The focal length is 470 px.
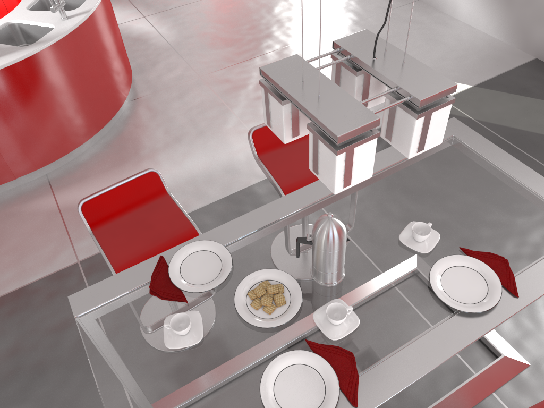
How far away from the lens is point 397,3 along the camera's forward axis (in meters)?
5.07

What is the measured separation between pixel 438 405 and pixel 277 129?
1.69 meters

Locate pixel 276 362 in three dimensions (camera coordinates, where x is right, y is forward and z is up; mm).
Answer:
(13, 1327, -447)

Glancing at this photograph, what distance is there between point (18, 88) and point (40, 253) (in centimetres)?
105

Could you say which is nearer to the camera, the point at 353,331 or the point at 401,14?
the point at 353,331

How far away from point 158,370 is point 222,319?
232 millimetres

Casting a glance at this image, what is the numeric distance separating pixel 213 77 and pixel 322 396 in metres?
3.49

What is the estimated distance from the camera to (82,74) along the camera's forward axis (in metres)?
3.35

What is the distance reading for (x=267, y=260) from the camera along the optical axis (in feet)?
5.21

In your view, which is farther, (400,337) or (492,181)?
(492,181)

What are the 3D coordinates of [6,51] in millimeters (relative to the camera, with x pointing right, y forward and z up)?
(-1683, 2983, 967)

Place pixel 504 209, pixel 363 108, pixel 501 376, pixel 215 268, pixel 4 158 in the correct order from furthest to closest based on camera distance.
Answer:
1. pixel 4 158
2. pixel 501 376
3. pixel 504 209
4. pixel 215 268
5. pixel 363 108

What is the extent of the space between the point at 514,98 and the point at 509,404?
100 inches

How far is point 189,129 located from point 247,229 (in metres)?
2.26

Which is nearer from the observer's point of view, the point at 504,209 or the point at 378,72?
the point at 378,72

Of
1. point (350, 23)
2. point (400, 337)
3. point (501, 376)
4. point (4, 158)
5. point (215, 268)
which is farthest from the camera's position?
point (350, 23)

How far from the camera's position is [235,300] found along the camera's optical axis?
147cm

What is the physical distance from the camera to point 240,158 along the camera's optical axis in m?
3.49

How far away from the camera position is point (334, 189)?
38.3 inches

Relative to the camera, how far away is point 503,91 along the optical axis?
3.86 meters

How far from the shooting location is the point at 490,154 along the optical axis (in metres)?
1.89

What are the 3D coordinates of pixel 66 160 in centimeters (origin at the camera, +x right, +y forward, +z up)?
(-155, 355, 33)

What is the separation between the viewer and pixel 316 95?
0.97 metres
